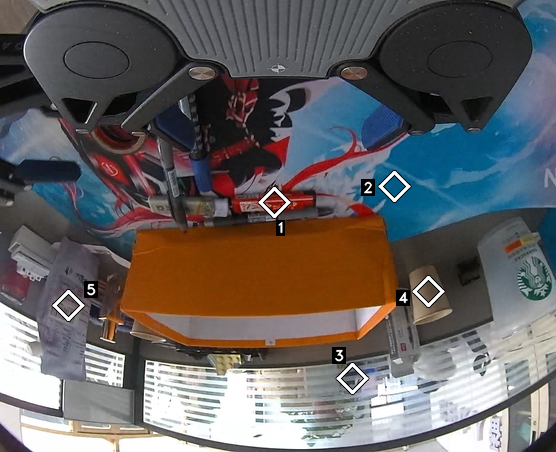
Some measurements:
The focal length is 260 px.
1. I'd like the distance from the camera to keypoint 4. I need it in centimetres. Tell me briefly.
Looks like 37.3 centimetres.
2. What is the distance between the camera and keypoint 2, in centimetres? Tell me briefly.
It's roughly 23.9 centimetres from the lens.
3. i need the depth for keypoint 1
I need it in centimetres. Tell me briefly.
Estimated at 23.8 centimetres.
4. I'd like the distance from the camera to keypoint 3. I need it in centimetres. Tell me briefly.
About 43.6 centimetres.
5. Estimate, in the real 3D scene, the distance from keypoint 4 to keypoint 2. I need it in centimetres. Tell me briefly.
Approximately 25.3 centimetres.
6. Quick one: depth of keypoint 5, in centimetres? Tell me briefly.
Close to 26.7 centimetres.
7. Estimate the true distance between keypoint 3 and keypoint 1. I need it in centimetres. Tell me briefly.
roughly 43.2 centimetres
